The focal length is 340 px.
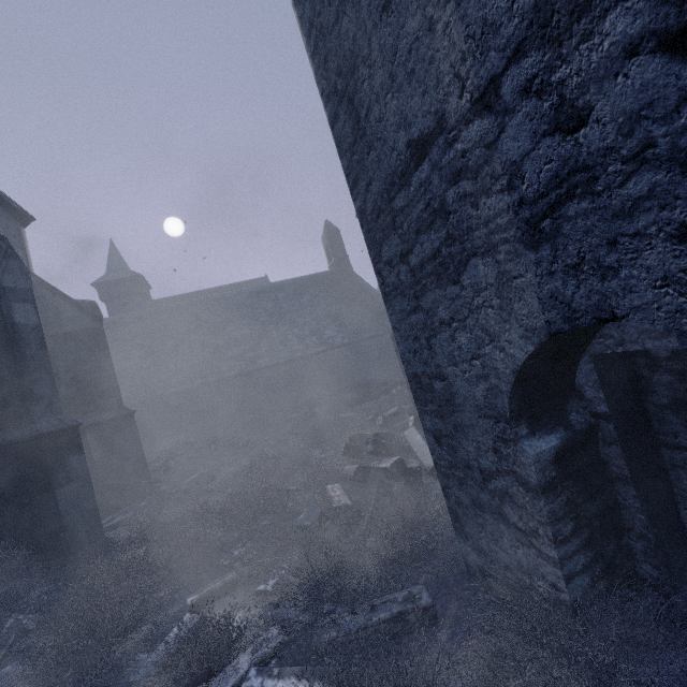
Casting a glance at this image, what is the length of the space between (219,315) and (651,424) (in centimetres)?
2346

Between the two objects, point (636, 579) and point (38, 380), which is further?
point (38, 380)

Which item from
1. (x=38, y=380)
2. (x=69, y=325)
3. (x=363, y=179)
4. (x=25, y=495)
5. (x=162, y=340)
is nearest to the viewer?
(x=363, y=179)

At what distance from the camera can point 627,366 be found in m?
2.02

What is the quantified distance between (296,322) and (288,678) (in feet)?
66.7

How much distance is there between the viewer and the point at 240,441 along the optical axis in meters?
11.6

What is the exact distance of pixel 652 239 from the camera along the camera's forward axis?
1.12 metres

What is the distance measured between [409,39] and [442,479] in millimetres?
3020

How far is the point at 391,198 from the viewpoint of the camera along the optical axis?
2.48 metres

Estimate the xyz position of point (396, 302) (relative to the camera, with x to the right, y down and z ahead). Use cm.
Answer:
(43, -34, 281)

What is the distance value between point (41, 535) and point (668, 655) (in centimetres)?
704

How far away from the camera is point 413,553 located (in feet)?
10.6

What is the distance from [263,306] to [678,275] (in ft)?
77.6

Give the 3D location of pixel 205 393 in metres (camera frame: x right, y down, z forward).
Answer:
(-7.25, 2.62, 18.06)

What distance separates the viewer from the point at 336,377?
20.2m

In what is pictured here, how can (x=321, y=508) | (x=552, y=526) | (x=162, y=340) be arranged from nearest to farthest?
(x=552, y=526) < (x=321, y=508) < (x=162, y=340)

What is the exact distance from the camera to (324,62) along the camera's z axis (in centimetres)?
287

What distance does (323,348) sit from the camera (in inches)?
790

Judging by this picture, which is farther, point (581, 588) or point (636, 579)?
point (636, 579)

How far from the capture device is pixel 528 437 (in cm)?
197

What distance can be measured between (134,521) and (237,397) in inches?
494

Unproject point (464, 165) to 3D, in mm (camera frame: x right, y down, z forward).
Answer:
(623, -916, 1771)

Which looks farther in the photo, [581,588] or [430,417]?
[430,417]
